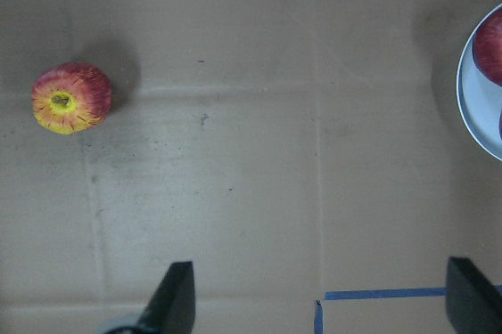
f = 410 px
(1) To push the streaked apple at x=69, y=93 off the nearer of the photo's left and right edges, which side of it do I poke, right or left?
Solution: right
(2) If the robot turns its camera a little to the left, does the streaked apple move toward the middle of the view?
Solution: yes
